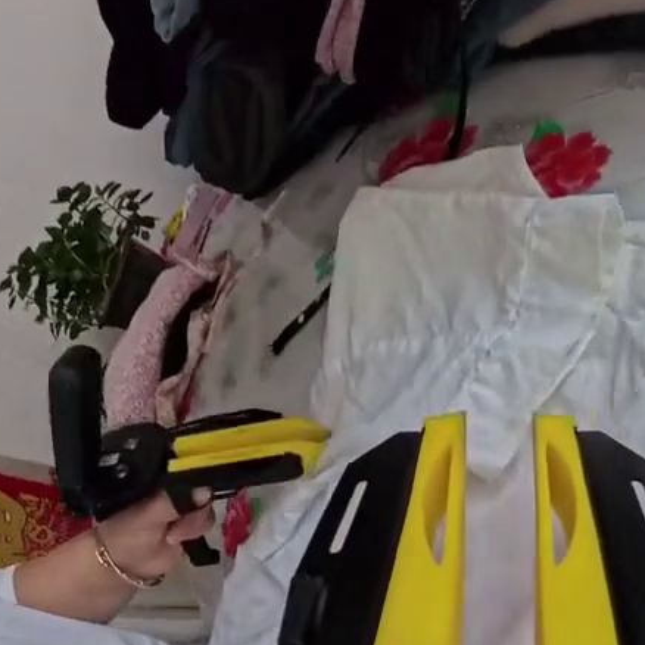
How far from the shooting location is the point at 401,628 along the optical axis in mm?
55

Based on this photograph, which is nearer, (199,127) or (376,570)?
(376,570)

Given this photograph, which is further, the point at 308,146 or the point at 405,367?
the point at 308,146

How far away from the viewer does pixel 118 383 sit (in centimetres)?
83.6

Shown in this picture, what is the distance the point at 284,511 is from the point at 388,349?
183mm

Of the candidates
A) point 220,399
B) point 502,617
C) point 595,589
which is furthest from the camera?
point 220,399

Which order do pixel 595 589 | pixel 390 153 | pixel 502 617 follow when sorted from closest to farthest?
pixel 595 589 < pixel 502 617 < pixel 390 153

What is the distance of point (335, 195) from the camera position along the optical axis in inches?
24.62

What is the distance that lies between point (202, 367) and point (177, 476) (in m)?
0.594

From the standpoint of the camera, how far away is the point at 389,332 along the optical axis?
13.69 inches

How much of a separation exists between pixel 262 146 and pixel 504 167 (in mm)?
563

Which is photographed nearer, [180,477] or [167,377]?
[180,477]

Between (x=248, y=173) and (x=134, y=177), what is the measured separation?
1069 mm

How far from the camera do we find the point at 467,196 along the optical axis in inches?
12.32

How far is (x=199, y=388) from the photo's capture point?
31.66 inches

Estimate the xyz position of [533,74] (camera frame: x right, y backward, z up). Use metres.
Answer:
(0.200, -0.385, 0.288)

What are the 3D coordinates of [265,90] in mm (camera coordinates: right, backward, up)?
(-105, -599, 343)

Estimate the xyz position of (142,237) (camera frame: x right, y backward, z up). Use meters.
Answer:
(-0.550, -1.250, 0.266)

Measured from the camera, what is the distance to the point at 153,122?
1646 millimetres

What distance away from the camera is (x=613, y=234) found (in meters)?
0.226

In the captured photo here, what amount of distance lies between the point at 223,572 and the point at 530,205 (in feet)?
1.839

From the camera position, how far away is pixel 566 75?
0.344m

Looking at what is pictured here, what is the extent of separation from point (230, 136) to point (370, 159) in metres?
0.290
